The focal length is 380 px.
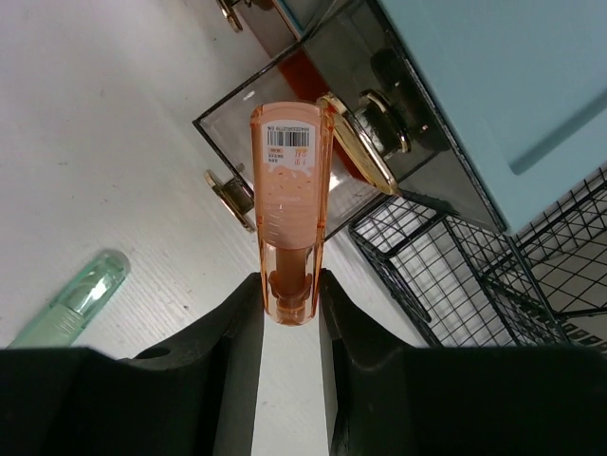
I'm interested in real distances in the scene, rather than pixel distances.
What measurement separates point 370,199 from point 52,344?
0.21 meters

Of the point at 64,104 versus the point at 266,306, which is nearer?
the point at 266,306

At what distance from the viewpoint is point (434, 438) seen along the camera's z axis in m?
0.03

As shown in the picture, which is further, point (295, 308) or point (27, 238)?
point (27, 238)

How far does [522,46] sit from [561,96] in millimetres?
18

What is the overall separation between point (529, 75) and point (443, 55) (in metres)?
0.03

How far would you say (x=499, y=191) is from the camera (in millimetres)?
100

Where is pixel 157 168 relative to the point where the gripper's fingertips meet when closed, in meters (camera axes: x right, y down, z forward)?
(-0.082, -0.056, 0.071)

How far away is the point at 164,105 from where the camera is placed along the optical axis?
0.21m

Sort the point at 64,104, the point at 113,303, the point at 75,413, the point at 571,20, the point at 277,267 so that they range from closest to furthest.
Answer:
the point at 75,413 → the point at 571,20 → the point at 277,267 → the point at 64,104 → the point at 113,303

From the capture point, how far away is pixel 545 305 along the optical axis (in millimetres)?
203

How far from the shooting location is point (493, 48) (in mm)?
92

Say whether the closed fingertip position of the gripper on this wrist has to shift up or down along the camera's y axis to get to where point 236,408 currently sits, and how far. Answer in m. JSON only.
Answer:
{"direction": "down", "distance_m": 0.020}

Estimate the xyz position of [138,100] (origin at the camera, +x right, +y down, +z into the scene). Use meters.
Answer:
(-0.094, -0.073, 0.210)

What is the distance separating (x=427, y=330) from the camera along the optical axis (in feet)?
0.92

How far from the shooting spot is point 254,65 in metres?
0.22

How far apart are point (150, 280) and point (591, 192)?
12.54 inches

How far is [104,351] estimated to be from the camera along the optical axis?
24.0cm

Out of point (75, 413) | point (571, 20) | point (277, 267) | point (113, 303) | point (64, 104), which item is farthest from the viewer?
point (113, 303)

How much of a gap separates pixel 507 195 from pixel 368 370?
0.261ft

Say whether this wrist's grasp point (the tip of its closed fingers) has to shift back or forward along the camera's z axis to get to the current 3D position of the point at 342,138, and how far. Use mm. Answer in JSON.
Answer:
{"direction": "back", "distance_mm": 23}

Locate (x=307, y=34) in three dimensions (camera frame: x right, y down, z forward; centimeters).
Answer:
(0.1, -7.0, 13.2)

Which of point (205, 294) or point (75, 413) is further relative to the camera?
point (205, 294)

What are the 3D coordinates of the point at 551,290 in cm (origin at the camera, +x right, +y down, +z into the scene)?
(16.7, 4.0, 25.2)

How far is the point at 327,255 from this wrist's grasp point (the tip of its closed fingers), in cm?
10.7

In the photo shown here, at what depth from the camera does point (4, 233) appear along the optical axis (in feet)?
0.70

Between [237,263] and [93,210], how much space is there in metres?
0.09
